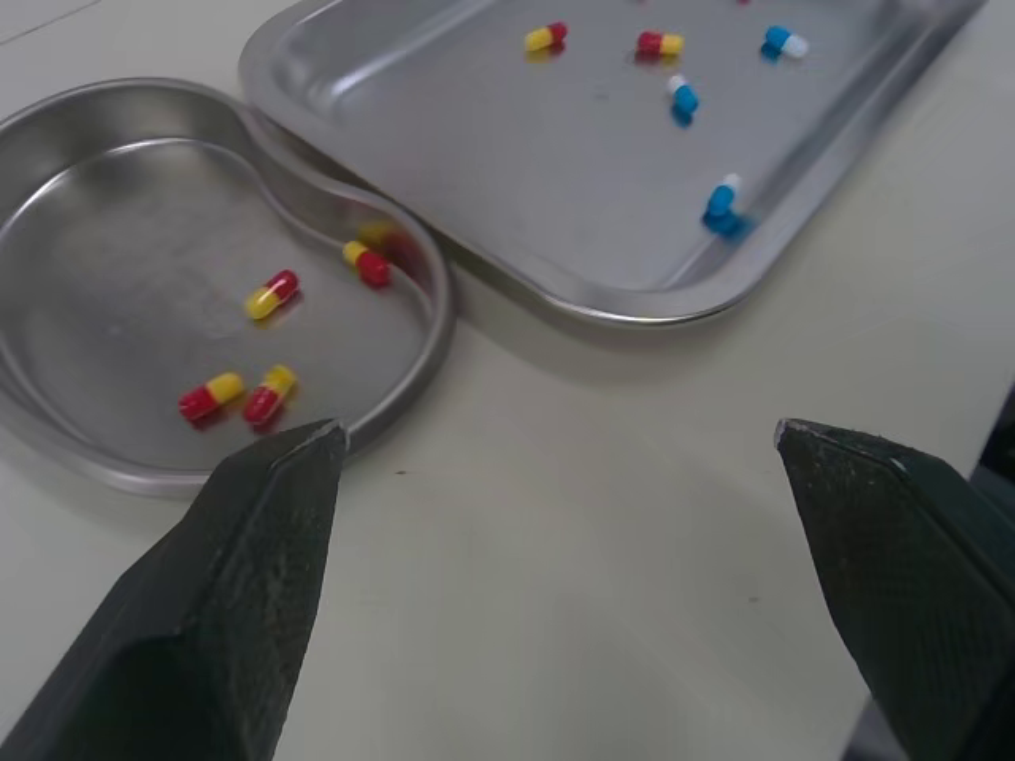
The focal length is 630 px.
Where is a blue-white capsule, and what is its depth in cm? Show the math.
Location: (781, 38)
Edge pixels: (766, 32), (806, 52)
Size in pixels = √((806 - 766)² + (52 - 32)²) = 45 px
Actual size ≈ 2.1 cm
Depth = focal length · actual size / size in pixels = 630 · 2.1 / 45 = 29.4 cm
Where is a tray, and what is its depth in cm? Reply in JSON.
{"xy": [611, 233], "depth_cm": 22.6}
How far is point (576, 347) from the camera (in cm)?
19.8
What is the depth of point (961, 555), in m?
0.06
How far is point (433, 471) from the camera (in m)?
0.17
